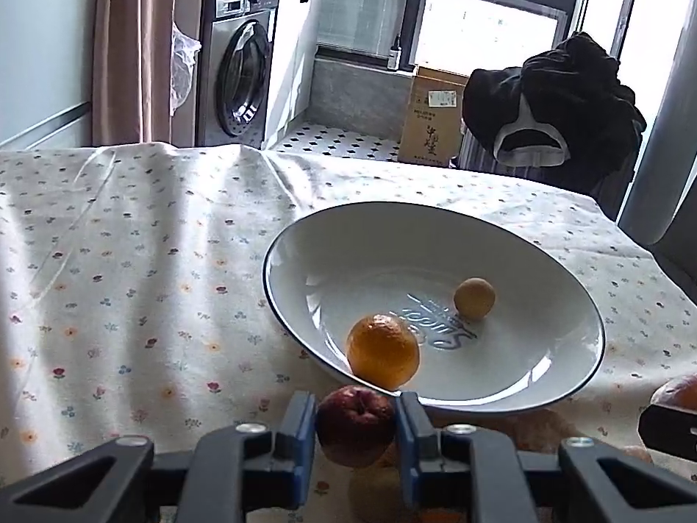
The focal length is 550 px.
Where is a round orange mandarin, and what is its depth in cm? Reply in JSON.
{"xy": [382, 350], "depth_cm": 27.0}
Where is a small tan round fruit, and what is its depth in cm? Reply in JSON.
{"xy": [473, 296], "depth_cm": 34.7}
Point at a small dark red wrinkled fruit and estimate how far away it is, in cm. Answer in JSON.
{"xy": [354, 420], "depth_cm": 13.1}
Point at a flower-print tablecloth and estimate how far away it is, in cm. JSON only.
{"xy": [34, 299], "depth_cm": 30.2}
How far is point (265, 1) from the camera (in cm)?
185.9
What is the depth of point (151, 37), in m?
1.165
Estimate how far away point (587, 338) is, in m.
0.308
